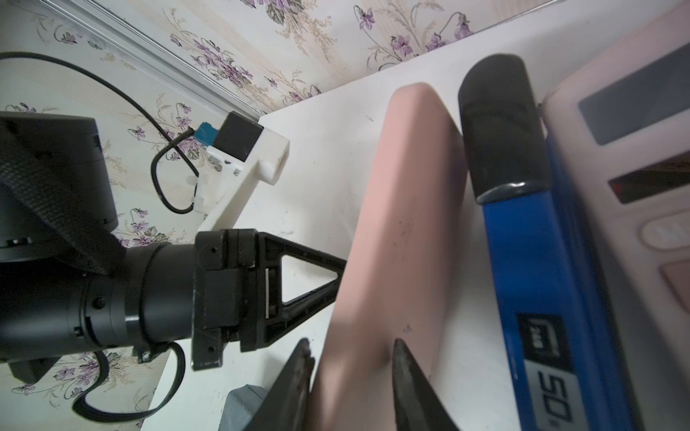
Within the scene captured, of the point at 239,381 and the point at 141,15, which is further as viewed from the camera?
the point at 141,15

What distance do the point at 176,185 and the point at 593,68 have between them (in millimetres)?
615

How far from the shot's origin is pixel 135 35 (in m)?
0.412

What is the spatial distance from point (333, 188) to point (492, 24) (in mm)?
180

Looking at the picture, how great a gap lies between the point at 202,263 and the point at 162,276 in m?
0.033

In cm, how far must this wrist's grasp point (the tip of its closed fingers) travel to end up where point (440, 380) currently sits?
7.4

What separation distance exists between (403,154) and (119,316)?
0.165 meters

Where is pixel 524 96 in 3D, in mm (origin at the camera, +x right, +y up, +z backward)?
(74, 45, -99)

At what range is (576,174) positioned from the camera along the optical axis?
9.1 centimetres

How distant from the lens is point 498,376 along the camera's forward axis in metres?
0.117

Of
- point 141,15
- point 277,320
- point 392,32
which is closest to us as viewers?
point 277,320

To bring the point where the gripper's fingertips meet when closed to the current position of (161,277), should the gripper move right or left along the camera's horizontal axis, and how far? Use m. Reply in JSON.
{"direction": "left", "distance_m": 0.104}

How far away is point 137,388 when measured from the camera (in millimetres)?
506

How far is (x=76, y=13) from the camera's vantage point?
1.243 feet

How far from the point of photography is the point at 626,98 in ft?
0.285

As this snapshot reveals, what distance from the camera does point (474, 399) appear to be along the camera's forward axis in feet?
0.395

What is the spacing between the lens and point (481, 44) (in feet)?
0.597

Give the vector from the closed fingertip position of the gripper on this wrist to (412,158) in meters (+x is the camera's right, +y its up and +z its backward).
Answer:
(0.027, 0.072, -0.003)

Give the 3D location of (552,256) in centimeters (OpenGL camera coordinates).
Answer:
(7.3, -1.4, -8.5)

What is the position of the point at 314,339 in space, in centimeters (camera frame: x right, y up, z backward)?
(-2.6, -10.2, -21.1)

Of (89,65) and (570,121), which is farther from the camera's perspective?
(89,65)

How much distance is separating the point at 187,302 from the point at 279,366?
0.133m

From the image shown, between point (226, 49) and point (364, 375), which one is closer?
point (364, 375)

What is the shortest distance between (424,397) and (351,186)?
0.615 feet

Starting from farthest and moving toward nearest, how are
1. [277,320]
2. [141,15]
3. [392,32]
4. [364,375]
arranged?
[141,15], [392,32], [277,320], [364,375]

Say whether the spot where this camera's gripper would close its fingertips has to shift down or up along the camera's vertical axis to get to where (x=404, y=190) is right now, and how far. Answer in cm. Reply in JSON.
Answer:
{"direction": "up", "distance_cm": 5.9}

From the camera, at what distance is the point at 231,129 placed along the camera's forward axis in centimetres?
16.8
